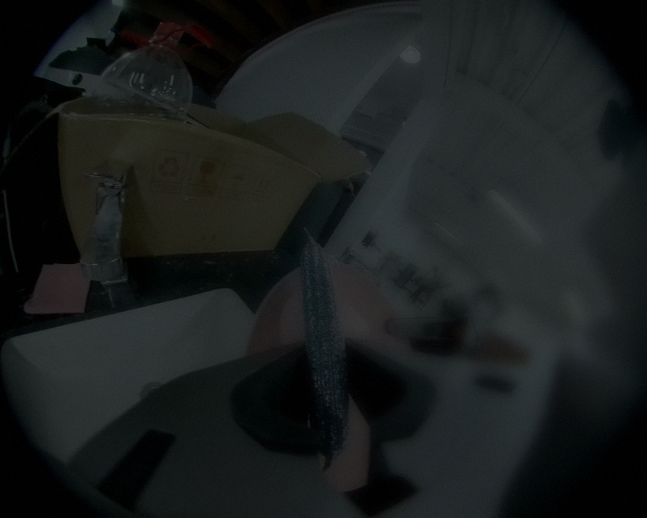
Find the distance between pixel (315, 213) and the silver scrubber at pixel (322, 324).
approximately 104.3 centimetres
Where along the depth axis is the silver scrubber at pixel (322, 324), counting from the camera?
approximately 8.4 centimetres
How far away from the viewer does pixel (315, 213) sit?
approximately 105.6 centimetres
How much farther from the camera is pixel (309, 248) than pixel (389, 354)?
approximately 3.5 centimetres
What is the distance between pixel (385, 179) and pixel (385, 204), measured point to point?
approximately 23.2 centimetres
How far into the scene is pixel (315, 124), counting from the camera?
approximately 57.3 centimetres
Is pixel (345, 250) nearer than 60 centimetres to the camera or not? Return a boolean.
false
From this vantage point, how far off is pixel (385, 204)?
approximately 137.8 centimetres
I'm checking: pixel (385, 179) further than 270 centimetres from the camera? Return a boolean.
false
